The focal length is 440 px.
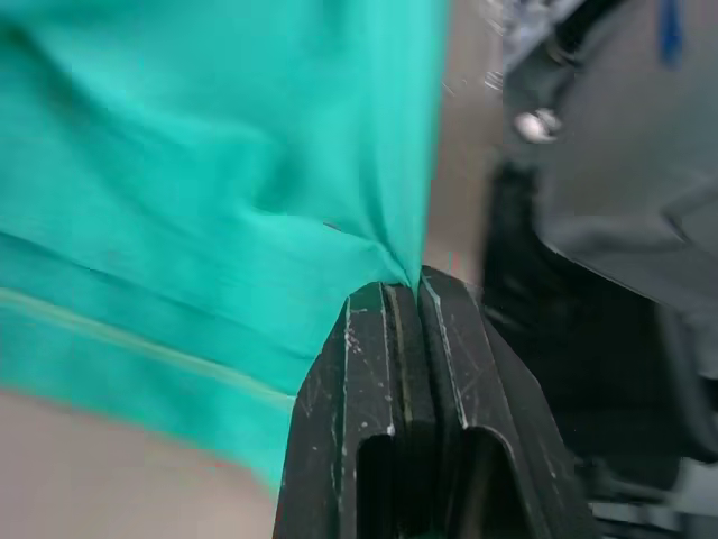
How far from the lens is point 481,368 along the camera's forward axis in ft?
0.203

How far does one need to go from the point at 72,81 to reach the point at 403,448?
0.464 ft

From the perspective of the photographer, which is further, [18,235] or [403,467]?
[18,235]

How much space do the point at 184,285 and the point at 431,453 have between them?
9.1 cm

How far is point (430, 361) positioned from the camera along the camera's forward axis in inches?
2.56

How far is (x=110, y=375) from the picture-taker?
0.401 feet

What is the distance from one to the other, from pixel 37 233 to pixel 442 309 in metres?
0.115

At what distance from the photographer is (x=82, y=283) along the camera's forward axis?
0.122 m

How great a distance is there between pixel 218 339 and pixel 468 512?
0.086 m

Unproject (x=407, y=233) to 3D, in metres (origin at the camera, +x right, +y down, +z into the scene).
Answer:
(0.010, -0.007, 0.090)

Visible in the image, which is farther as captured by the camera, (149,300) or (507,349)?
(149,300)

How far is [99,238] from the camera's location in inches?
4.87

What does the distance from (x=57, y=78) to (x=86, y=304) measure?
69 mm

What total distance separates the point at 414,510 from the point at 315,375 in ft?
0.078

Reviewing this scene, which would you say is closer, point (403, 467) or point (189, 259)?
point (403, 467)

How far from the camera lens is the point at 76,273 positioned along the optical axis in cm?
12.2

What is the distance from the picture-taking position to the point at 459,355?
0.206ft

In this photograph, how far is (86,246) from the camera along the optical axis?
0.123 metres

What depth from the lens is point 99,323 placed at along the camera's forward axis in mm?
121

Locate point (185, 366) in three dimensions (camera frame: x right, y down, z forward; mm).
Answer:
(-49, 27, 123)

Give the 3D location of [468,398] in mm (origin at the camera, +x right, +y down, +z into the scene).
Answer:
(14, 17, 57)
